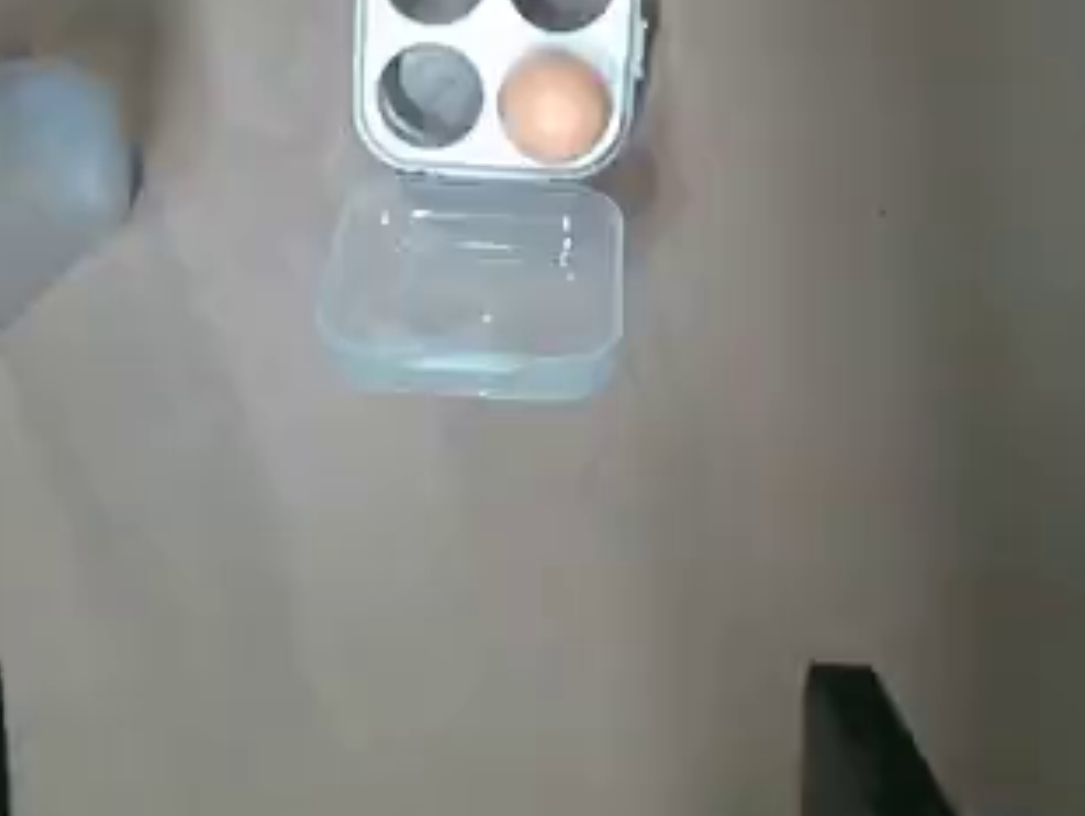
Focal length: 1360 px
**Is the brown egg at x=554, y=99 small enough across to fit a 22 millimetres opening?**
Nope.

